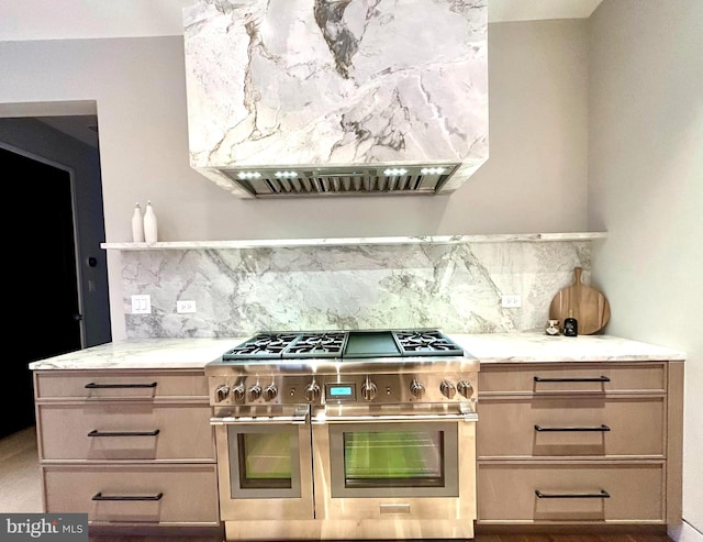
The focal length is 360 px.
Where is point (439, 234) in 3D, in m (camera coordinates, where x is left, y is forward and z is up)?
(-0.57, 2.32, 0.23)

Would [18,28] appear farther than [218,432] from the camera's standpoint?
Yes

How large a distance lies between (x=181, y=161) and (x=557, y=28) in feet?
8.25

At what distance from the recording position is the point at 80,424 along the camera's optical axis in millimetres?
1773

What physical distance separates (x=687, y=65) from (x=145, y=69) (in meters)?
2.91

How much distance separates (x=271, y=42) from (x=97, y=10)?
1252mm

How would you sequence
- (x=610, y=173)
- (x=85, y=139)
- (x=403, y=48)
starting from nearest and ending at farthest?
(x=403, y=48)
(x=610, y=173)
(x=85, y=139)

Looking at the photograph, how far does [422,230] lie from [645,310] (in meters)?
1.25

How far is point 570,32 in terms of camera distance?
87.8 inches

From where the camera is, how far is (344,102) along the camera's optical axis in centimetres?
163

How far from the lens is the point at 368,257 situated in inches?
90.7

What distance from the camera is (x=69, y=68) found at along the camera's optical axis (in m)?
2.29

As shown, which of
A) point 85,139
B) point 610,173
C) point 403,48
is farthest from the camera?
point 85,139

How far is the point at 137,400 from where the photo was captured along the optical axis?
1761 millimetres

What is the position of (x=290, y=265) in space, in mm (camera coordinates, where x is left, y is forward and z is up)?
(395, 2322, 36)

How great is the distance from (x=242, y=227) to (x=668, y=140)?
2.33 m

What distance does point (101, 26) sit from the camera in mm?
2188

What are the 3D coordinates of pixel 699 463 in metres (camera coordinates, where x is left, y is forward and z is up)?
(-1.54, 1.59, -0.85)

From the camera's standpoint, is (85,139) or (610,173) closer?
(610,173)

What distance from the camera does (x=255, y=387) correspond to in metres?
1.69

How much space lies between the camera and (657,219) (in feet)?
5.81

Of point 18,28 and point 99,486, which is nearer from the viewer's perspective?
point 99,486

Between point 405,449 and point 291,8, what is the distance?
2112mm
